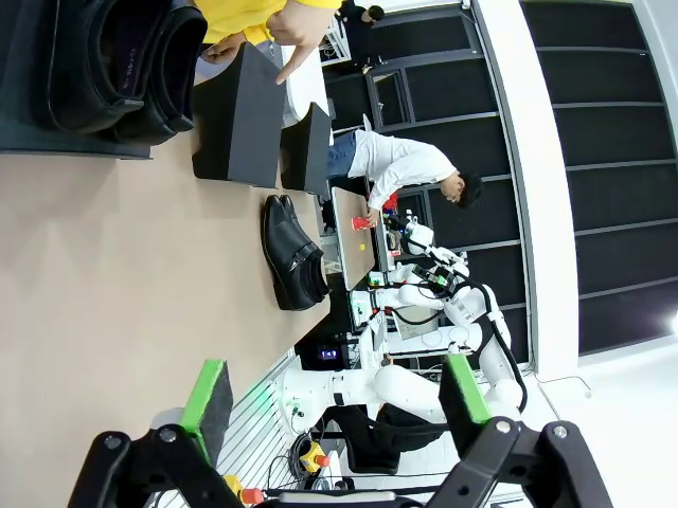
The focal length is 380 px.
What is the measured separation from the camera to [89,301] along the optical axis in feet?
1.172

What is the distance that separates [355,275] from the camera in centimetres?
240.9

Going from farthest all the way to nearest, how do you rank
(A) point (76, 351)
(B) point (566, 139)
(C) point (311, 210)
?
(B) point (566, 139), (C) point (311, 210), (A) point (76, 351)

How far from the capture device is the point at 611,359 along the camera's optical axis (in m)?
3.944

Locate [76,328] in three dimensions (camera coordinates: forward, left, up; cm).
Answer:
(33.4, 27.4, -7.2)

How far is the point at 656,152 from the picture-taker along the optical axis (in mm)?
3545

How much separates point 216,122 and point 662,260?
5.380m

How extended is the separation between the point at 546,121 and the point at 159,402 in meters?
4.760

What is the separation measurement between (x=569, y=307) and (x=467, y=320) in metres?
3.655

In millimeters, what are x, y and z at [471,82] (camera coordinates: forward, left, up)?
(4436, -1741, 2317)

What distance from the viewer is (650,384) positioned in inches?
121.18

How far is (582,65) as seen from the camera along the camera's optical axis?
3.681 m

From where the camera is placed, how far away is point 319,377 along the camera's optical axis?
1139 mm

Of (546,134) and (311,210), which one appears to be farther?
(546,134)

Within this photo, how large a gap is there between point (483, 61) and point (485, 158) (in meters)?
1.314

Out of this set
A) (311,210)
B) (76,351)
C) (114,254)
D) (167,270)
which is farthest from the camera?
(311,210)

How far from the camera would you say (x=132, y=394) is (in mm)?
397

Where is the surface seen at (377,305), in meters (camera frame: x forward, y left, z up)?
(2.429, -0.251, -0.289)

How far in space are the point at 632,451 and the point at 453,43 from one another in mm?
5067

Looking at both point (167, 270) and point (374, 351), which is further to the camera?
point (374, 351)

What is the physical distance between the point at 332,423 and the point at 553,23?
202.33 inches

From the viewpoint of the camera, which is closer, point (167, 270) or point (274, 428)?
point (167, 270)

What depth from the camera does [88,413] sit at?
1.063ft
